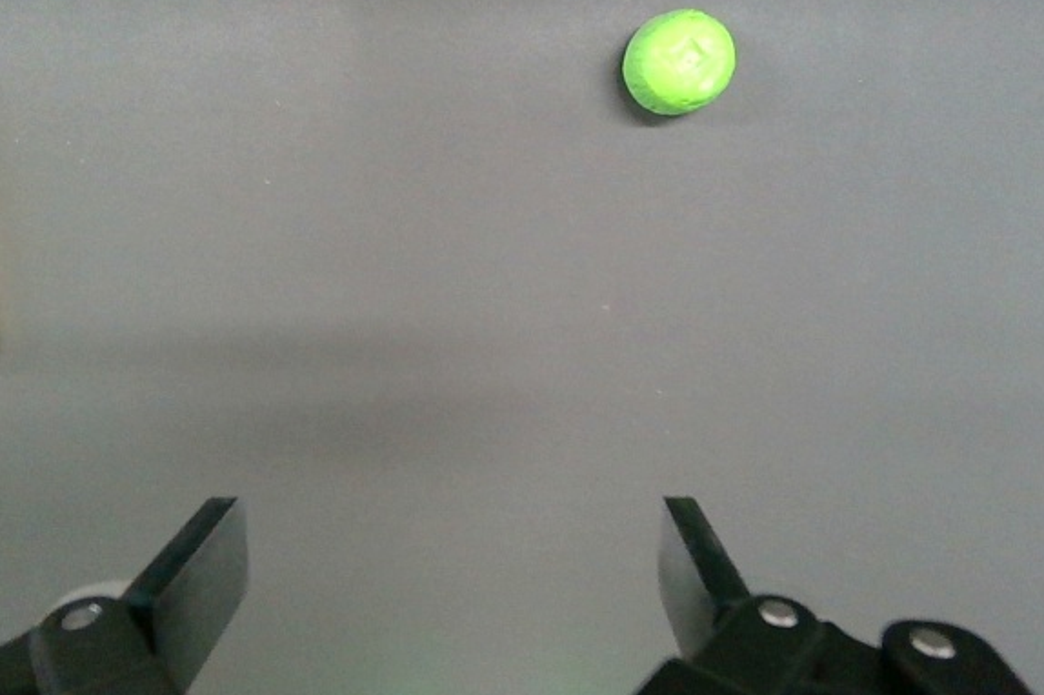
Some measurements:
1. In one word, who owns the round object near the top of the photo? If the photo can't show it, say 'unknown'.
Unknown
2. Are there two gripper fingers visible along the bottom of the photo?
Yes, two fingers
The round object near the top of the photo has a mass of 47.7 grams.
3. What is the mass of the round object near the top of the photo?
47.7 grams
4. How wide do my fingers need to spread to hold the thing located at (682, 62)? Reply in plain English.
About 78 mm, judging by the image.
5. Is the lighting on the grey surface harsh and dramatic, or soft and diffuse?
Soft and diffuse
